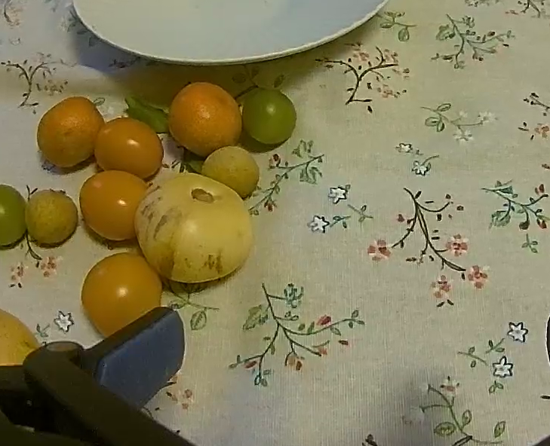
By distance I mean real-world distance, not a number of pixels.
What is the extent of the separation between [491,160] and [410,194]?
1.97 inches

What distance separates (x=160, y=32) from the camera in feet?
1.033

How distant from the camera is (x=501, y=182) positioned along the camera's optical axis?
26.2cm

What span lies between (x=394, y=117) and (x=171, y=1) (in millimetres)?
172

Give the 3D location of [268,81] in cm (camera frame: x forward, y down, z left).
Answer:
(30.4, -7.8, 0.5)

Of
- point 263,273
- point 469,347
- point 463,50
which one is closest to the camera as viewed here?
point 469,347

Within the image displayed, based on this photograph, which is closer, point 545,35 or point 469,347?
point 469,347

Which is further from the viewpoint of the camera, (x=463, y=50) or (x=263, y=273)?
(x=463, y=50)

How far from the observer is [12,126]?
1.014 ft

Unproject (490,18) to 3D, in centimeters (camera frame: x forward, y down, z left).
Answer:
(33.3, -13.5, -13.9)

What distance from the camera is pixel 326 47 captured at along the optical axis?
312mm

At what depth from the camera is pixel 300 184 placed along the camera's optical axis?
0.267 meters

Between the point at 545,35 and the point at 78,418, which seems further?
the point at 545,35

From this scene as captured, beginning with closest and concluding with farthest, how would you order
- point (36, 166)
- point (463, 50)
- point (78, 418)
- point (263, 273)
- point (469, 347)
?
point (78, 418), point (469, 347), point (263, 273), point (36, 166), point (463, 50)

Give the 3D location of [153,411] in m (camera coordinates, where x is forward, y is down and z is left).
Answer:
(0.217, 0.077, 0.051)

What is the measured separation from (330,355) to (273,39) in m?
0.182

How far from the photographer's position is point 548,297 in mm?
225

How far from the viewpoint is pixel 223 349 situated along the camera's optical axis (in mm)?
233

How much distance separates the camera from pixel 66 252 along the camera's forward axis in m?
0.261

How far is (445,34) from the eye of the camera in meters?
0.325

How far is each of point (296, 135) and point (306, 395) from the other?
135 millimetres

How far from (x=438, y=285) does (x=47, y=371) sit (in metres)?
0.185

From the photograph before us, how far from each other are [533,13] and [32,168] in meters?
0.338
